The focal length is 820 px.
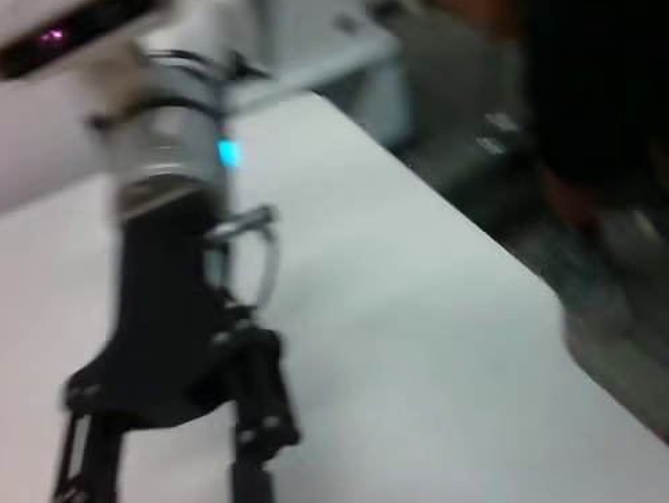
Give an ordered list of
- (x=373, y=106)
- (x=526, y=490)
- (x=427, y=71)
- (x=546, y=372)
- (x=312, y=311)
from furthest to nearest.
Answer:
1. (x=427, y=71)
2. (x=373, y=106)
3. (x=312, y=311)
4. (x=546, y=372)
5. (x=526, y=490)

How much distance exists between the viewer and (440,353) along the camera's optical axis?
0.45 meters

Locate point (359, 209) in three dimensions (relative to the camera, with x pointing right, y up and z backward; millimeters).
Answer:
(18, 30, -595)

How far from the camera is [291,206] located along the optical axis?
24.57 inches

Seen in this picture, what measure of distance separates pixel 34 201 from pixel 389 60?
4.736 ft

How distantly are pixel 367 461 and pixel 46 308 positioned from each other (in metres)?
0.30

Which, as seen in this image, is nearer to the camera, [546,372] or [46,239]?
[546,372]

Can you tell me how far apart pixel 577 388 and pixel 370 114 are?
5.646 ft

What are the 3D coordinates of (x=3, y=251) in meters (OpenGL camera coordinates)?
(-0.271, 0.000, -0.689)

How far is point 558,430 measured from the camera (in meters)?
0.39

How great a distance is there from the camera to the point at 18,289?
2.075 ft

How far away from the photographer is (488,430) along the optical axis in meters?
0.40

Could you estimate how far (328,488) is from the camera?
1.297 feet

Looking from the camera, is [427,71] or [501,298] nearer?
[501,298]

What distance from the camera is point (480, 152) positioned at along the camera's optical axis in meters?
2.00

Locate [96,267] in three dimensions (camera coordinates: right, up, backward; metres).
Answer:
(-0.178, -0.012, -0.626)

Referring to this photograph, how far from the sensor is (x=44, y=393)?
51.7 cm

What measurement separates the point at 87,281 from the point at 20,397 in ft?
0.38

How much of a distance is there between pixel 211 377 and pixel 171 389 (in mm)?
15

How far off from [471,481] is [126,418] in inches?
6.66

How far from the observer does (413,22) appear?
3.06m

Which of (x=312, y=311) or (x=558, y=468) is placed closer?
(x=558, y=468)

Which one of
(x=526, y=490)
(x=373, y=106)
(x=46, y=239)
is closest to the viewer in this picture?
(x=526, y=490)
